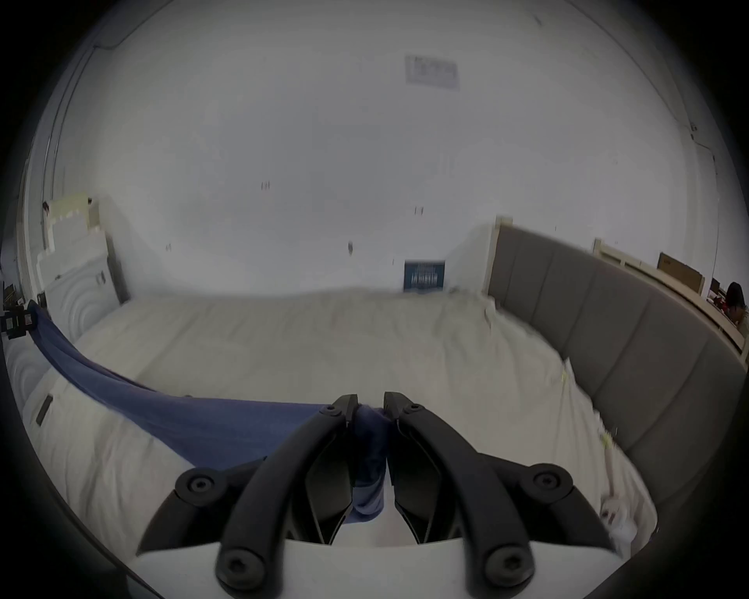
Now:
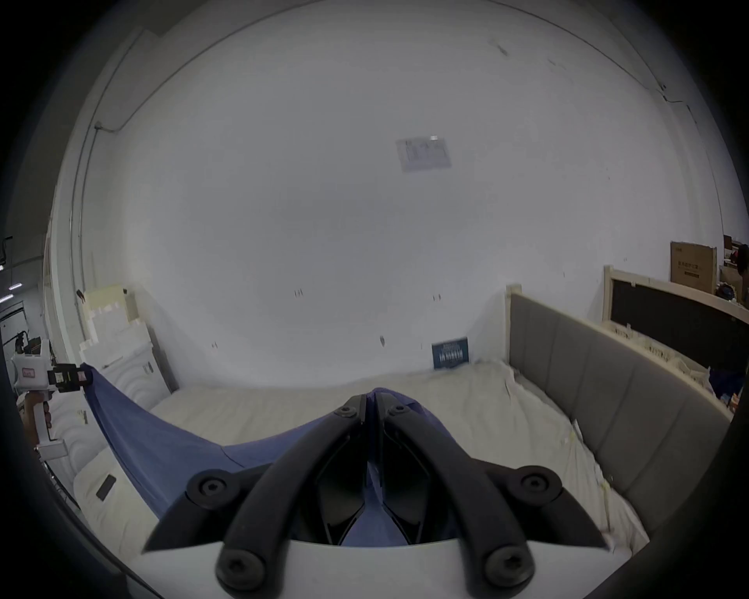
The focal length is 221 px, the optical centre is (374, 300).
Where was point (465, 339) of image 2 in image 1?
[442, 264]
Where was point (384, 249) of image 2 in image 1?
[369, 147]
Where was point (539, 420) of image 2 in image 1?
[525, 354]
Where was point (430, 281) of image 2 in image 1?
[414, 190]
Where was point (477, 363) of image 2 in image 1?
[452, 291]
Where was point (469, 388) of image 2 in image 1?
[442, 311]
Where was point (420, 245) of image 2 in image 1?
[410, 151]
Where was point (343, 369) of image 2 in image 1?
[302, 277]
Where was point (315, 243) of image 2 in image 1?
[295, 132]
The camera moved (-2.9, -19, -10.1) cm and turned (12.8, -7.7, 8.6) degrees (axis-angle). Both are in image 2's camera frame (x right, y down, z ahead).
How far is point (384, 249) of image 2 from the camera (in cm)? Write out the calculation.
In image 1: (369, 147)
Lens distortion: too large to triangulate
Depth ≈ 92.3 cm
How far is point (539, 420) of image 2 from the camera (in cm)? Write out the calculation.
In image 1: (525, 354)
Lens distortion: too large to triangulate
Depth ≈ 48.1 cm
